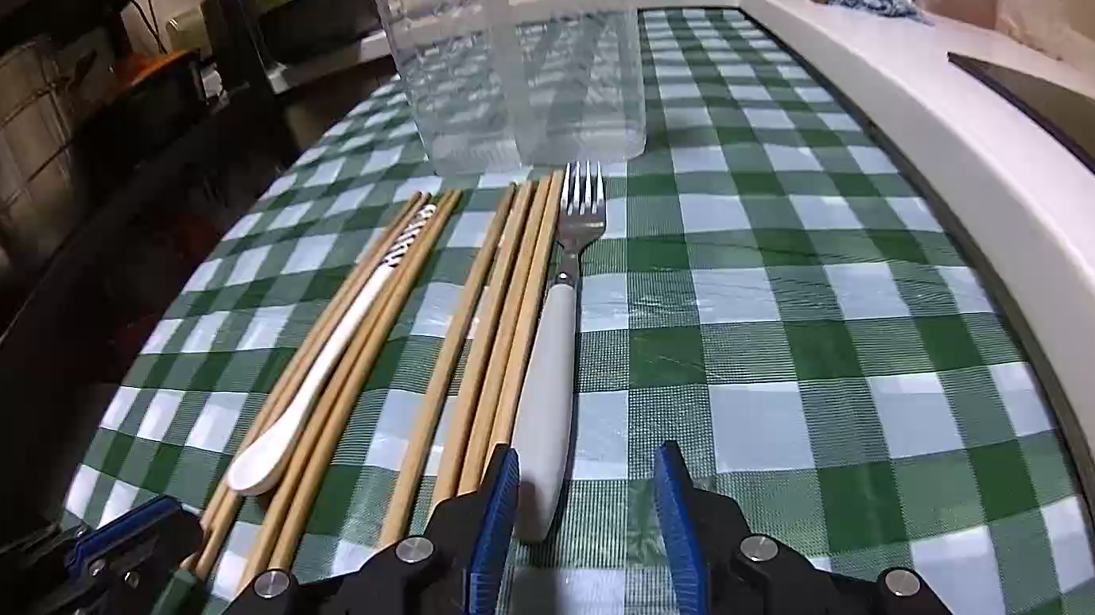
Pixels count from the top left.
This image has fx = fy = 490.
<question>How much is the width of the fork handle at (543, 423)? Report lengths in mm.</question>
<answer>About 18 mm</answer>
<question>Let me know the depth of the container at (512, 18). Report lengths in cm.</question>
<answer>About 22.5 cm</answer>
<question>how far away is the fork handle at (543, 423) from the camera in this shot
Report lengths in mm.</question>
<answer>About 151 mm</answer>
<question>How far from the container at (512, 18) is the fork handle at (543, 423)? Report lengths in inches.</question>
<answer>About 8.6 in</answer>
